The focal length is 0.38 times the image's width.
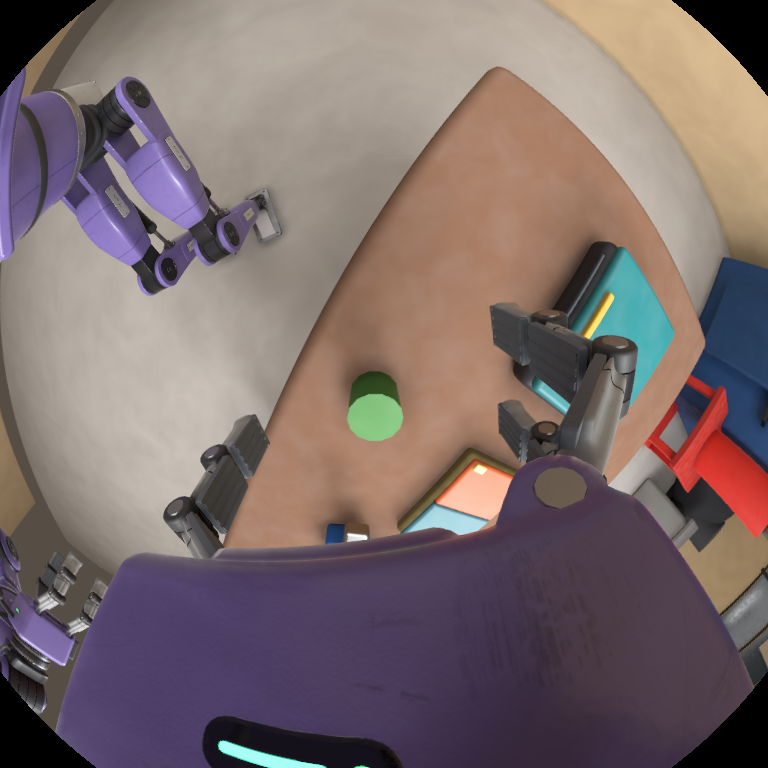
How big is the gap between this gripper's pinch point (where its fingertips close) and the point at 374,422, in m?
0.164

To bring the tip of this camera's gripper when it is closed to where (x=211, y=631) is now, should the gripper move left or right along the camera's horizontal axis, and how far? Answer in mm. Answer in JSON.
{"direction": "left", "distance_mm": 15}

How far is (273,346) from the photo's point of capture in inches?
44.99

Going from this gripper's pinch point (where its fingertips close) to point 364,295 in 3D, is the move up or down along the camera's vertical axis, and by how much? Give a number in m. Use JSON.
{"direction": "up", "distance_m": 0.107}

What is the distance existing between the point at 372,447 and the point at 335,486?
98 mm

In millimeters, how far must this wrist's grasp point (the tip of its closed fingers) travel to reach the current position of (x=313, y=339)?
210

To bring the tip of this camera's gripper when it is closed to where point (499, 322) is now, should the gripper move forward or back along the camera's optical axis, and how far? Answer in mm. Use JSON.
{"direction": "back", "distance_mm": 26}

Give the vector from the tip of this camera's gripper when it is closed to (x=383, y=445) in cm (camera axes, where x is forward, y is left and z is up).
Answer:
(24.9, -0.4, -7.6)

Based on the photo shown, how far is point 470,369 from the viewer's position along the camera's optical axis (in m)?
0.352

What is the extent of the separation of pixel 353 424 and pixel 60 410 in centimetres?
263.6

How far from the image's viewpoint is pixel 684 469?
3.020 feet

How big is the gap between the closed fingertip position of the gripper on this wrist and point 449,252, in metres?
0.224

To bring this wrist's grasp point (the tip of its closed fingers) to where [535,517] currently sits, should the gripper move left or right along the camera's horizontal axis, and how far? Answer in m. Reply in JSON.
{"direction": "right", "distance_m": 0.023}

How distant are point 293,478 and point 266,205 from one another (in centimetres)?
95.1

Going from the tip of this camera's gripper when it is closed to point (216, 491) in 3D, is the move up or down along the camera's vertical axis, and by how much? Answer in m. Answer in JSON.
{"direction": "down", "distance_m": 0.033}

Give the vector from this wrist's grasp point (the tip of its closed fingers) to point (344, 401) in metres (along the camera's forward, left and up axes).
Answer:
(0.216, 0.045, -0.012)

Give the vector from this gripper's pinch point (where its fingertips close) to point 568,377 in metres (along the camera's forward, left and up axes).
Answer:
(-0.071, -0.061, 0.012)

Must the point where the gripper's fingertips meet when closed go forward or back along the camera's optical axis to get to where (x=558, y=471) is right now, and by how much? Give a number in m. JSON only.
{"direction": "back", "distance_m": 0.113}

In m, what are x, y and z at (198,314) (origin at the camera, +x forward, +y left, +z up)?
(1.056, 0.808, 0.303)

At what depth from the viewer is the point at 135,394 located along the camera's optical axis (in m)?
1.197
